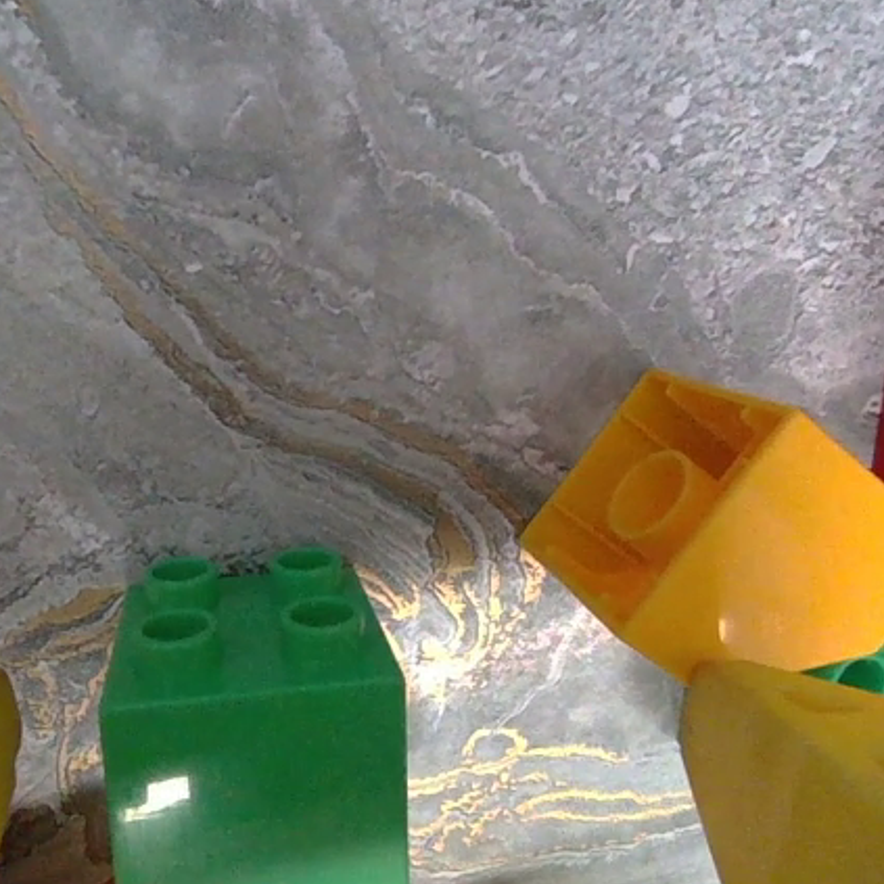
Operator: If the camera rolled a half turn around its lens axis, which side of the image would the overturned orange-yellow brick at (x=734, y=536) be on, right or left?
Robot: left
Operator: If the image is read out row by row starting from the top, is the green four-stud brick at (x=256, y=726) reached before the overturned orange-yellow brick at (x=734, y=536)?
Robot: no
Operator: If the robot pushed the overturned orange-yellow brick at (x=734, y=536) sideways toward the green four-stud brick at (x=256, y=726), would it push to the right or left, as seen by the camera?
Robot: left
